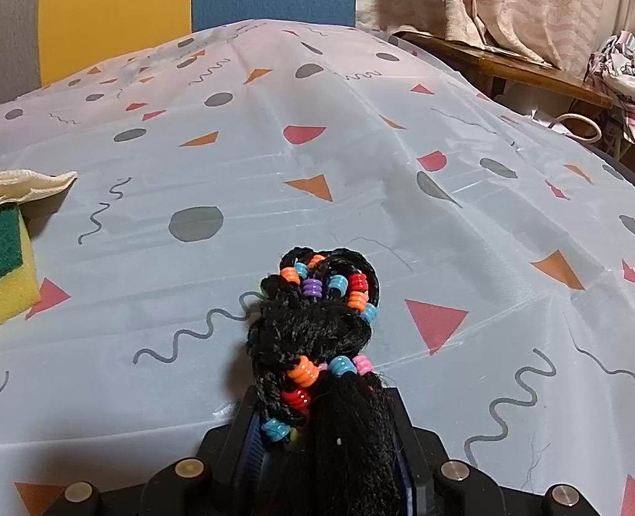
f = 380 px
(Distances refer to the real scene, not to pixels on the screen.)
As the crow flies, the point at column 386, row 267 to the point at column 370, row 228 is 2.9cm.
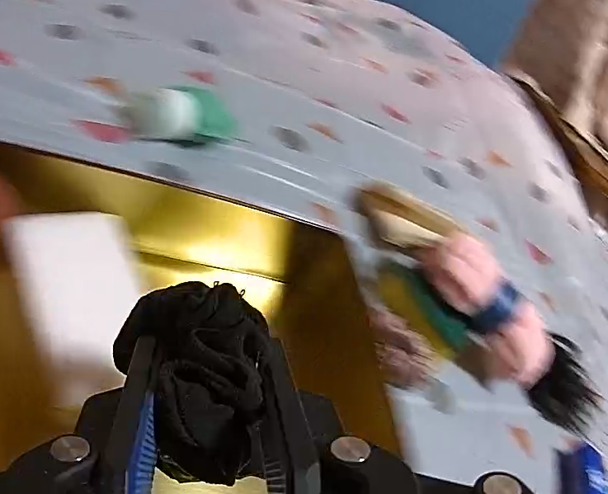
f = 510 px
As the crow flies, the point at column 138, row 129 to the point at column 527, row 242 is 46.4cm.
